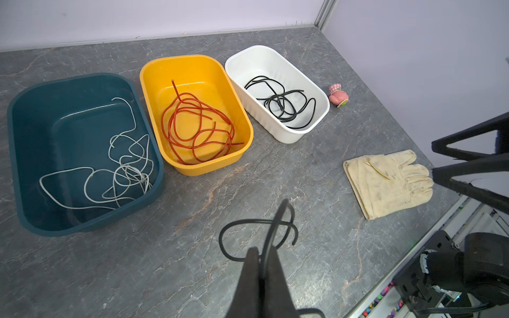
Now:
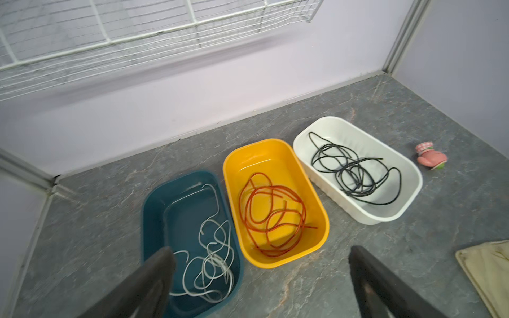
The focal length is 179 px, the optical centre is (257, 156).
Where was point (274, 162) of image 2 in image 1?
[206, 86]
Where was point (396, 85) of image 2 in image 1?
[323, 38]
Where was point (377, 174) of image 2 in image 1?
[298, 106]
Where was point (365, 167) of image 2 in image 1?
[290, 100]
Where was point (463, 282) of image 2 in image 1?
[344, 181]
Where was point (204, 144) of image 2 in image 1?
[116, 57]
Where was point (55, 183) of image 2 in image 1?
out of view
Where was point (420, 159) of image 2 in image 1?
[331, 97]
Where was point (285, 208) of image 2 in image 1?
[214, 128]
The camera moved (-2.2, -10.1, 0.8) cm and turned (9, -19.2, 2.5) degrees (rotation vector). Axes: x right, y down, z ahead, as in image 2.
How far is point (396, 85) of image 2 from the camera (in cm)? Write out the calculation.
Match in image 1: (323, 38)
Lens distortion: small, but non-square pixels can throw off triangulation
Depth ~ 60.7 cm
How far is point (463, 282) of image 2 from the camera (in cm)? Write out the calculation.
Match in image 1: (344, 181)
Lens distortion: small, but non-square pixels can throw off triangulation
Depth ~ 30.6 cm
